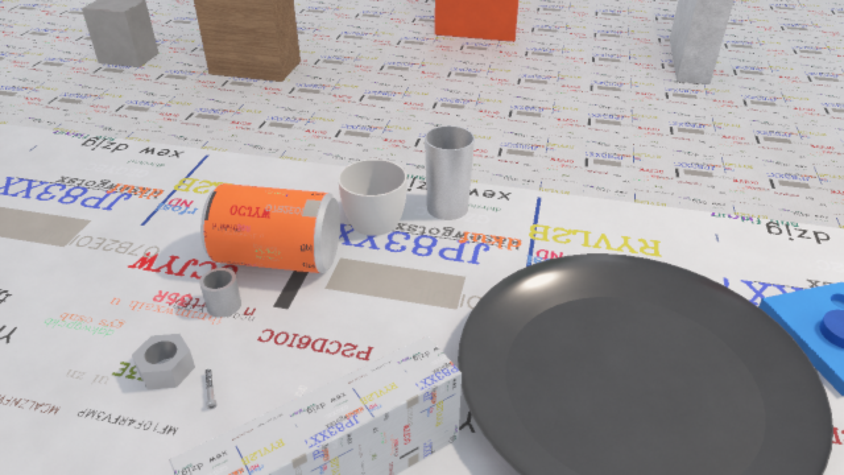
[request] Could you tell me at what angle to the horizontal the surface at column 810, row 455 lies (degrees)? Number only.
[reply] 30
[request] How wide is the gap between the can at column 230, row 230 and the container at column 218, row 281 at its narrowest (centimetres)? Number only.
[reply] 1.8
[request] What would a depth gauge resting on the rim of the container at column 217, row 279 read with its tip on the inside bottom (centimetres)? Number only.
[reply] 2.8
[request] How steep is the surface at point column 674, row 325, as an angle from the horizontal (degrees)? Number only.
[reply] 0
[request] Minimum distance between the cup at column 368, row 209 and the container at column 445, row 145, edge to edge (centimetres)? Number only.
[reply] 2.2
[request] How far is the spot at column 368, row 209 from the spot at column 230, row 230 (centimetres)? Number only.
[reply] 13.0
